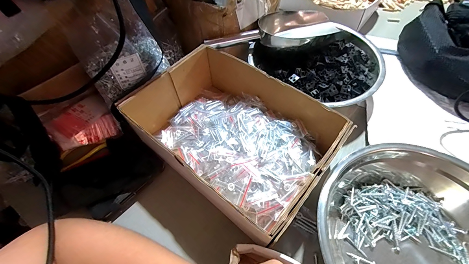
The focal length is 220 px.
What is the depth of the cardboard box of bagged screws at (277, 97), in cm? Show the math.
Edges: (124, 100), (290, 224)
Physical span ≈ 33.5 cm
Span in pixels = √((290 - 124)² + (224 - 100)²) = 207 px
Depth = focal length · physical span / span in pixels = 220 · 33.5 / 207 = 35.6 cm
